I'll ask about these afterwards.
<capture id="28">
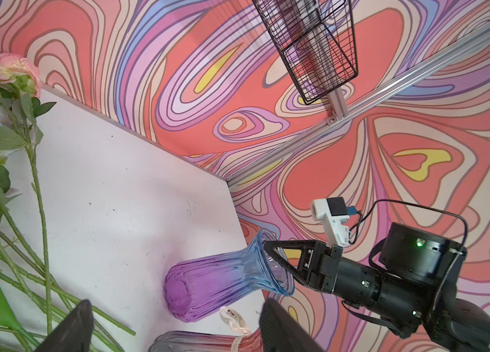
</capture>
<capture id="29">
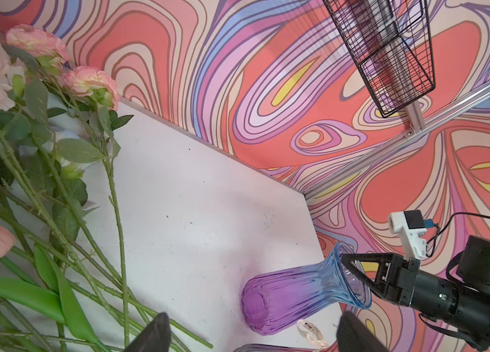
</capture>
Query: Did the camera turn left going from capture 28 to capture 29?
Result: yes
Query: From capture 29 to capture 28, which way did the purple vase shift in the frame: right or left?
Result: left
